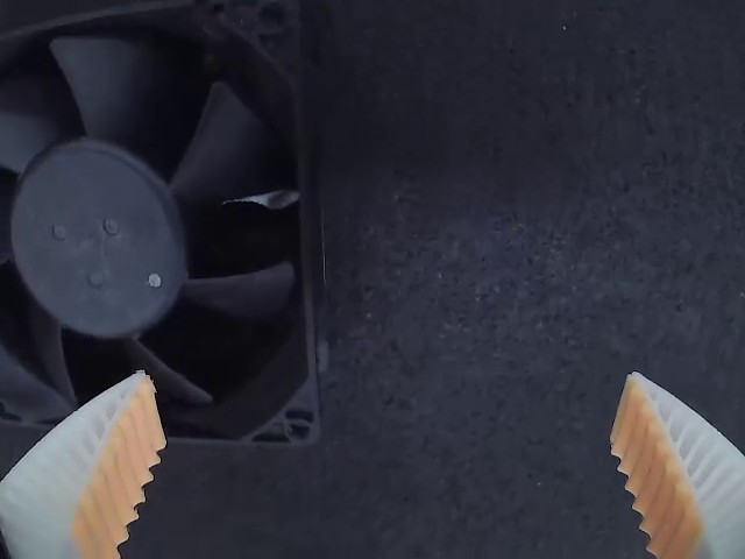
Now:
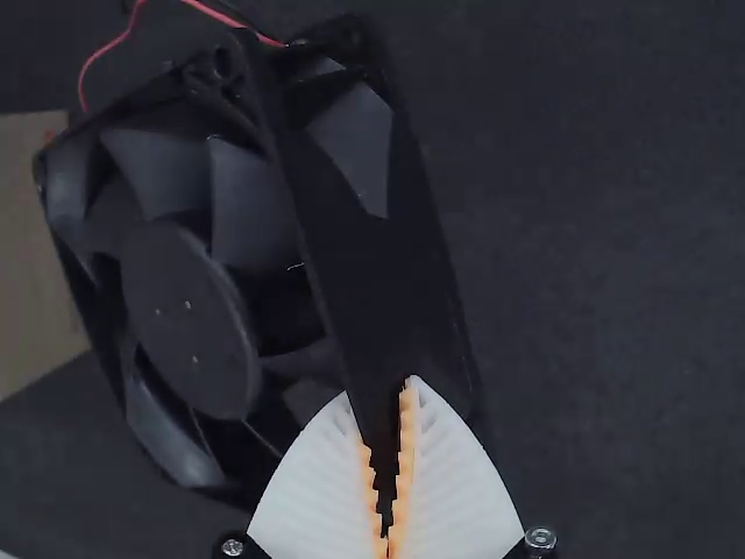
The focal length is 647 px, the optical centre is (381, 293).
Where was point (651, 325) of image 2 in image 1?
[491, 426]
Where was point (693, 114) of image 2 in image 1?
[629, 117]
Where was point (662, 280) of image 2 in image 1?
[521, 368]
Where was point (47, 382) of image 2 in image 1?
out of view
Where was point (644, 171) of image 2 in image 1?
[520, 203]
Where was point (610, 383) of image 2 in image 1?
[419, 491]
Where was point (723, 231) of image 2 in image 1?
[636, 304]
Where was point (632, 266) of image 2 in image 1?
[473, 346]
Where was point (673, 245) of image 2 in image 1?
[548, 320]
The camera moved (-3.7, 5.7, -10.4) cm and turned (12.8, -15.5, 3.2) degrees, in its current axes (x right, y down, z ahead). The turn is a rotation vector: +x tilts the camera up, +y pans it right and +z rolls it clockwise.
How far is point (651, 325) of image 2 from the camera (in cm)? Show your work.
Same point in image 1: (491, 426)
Lens distortion: too large to triangulate
Depth by eye ~ 25.1 cm
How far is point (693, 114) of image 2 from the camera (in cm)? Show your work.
Same point in image 1: (629, 117)
Lens distortion: too large to triangulate
Depth by eye ~ 22.6 cm
